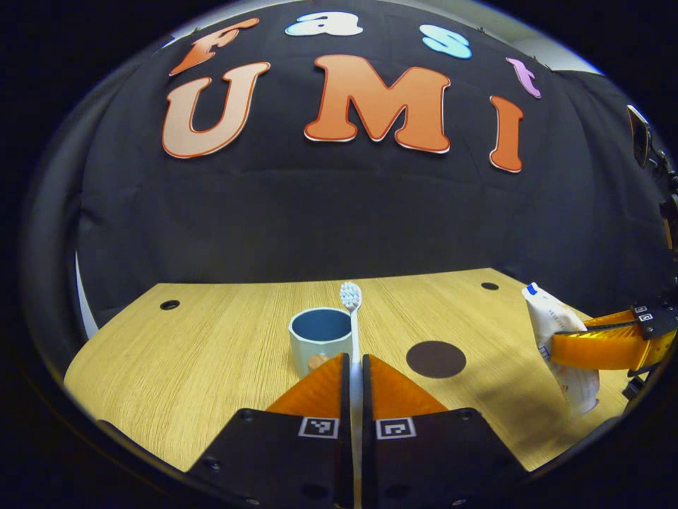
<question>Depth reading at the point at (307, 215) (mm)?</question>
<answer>530 mm</answer>
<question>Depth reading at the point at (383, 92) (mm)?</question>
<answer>421 mm</answer>
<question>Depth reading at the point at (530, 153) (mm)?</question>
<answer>540 mm</answer>
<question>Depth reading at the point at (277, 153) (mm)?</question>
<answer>458 mm</answer>
